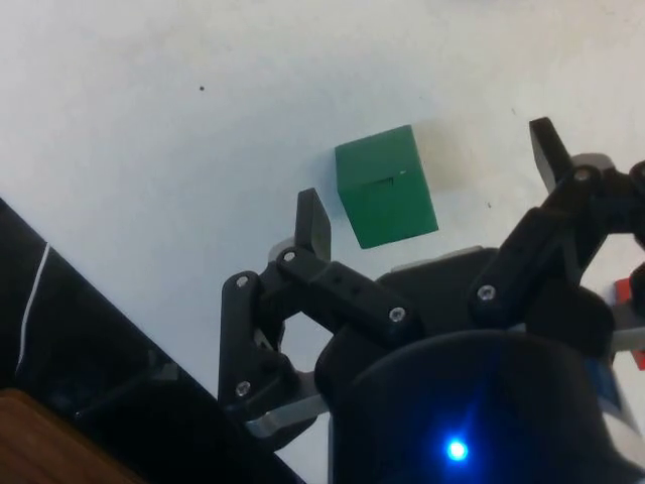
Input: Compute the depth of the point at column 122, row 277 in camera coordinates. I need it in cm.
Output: 46.6 cm
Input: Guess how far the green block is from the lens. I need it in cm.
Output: 35.3 cm
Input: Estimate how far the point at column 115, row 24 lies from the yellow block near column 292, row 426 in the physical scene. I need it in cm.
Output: This photo doesn't show any yellow block.
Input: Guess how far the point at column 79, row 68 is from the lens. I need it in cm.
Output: 35.8 cm
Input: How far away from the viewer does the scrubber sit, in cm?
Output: I can't see the scrubber here.
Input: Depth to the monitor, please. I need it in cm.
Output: I'd need a view that shows the monitor, and this one doesn't.
